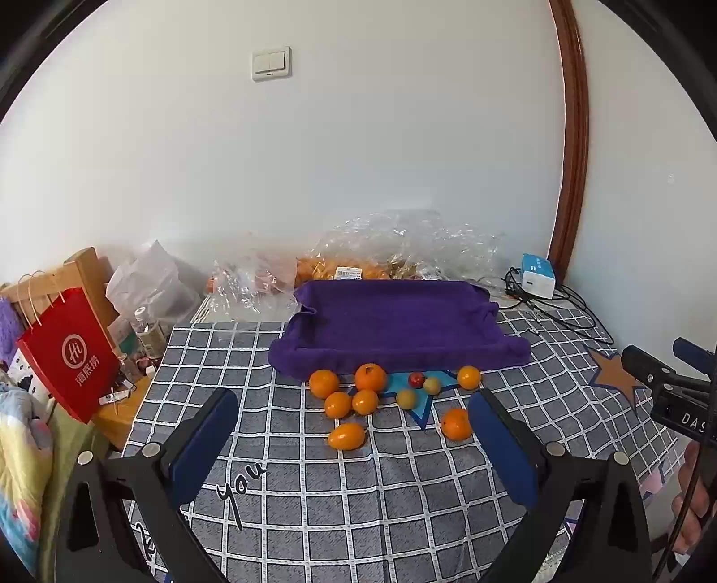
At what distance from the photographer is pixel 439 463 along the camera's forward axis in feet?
0.87

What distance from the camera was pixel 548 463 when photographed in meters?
0.06

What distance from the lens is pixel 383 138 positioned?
0.53m

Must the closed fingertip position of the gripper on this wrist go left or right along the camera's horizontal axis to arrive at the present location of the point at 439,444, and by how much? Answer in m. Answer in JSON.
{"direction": "right", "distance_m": 0.102}

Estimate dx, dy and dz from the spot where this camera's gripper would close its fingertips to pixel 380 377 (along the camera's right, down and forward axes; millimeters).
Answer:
(35, 50, 217)

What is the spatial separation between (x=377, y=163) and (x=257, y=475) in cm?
62.6

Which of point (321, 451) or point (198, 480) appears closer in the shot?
point (198, 480)

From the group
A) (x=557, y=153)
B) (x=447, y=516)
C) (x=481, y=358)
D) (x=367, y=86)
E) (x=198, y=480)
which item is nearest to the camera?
(x=198, y=480)

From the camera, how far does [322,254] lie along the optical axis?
0.60 metres

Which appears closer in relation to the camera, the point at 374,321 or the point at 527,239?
the point at 374,321

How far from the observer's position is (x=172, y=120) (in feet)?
1.47

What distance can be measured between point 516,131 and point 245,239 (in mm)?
763

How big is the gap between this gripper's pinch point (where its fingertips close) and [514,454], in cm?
8.1

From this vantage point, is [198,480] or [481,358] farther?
[481,358]

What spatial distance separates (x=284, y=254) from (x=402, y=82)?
1.612 feet

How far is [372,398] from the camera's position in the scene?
32.3 cm

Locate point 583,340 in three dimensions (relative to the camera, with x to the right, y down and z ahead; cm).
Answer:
(47.7, 6.0, 42.4)

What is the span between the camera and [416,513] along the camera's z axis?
218 mm

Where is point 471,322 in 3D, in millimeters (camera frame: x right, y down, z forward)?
(218, 20, 479)

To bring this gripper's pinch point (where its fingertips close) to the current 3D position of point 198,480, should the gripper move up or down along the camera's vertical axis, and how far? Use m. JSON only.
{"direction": "down", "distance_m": 0.020}

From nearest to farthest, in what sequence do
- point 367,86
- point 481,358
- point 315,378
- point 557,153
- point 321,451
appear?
point 321,451, point 315,378, point 481,358, point 367,86, point 557,153

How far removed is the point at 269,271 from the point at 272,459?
1.197 ft

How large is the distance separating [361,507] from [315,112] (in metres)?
0.70

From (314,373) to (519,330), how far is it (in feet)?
1.25

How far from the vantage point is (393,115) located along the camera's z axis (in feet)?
1.65

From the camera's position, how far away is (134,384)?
1.807 ft

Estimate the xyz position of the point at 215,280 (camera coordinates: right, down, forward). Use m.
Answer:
(-0.273, -0.062, 0.497)
